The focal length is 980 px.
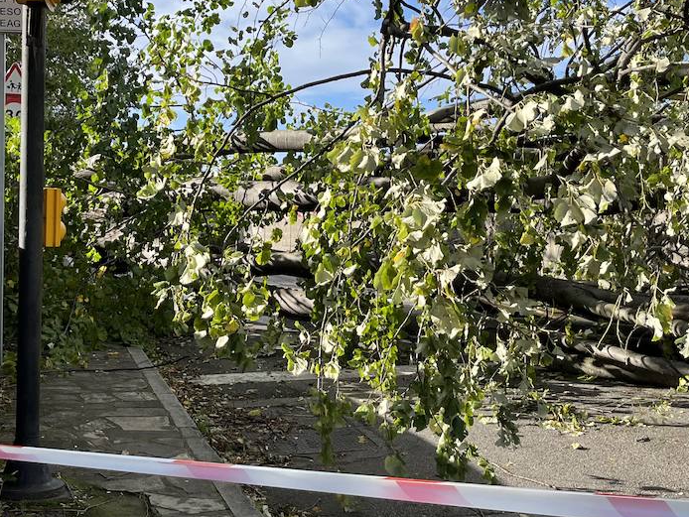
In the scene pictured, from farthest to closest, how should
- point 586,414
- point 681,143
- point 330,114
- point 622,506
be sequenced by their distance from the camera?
point 586,414 > point 330,114 > point 681,143 > point 622,506

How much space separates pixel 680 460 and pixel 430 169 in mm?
4324

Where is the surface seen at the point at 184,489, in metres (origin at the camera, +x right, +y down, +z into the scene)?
(-0.86, 1.23, 5.28)

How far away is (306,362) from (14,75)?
14.7ft

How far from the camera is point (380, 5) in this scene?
395 centimetres

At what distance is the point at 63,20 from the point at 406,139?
19.7 meters

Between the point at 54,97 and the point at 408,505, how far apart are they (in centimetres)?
679

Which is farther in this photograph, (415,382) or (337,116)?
(337,116)

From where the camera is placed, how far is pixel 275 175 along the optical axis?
5.32 meters

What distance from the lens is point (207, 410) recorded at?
770cm

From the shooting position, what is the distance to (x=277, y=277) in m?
11.1

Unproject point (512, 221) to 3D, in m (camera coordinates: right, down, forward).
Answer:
(0.54, -0.12, 3.21)

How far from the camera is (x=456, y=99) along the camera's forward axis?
361 cm

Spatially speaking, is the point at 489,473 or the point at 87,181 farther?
the point at 87,181

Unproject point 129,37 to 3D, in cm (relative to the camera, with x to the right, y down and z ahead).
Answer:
(-179, -184, 802)

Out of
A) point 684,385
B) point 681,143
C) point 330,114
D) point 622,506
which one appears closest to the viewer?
point 622,506

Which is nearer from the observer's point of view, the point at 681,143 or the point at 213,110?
the point at 681,143

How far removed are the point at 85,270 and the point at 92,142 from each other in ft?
3.63

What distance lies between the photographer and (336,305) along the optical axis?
3851 millimetres

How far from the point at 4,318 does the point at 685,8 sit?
19.5 ft

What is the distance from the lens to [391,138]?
339 cm

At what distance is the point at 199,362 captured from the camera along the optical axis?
9.83 meters

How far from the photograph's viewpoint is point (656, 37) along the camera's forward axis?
12.6 ft
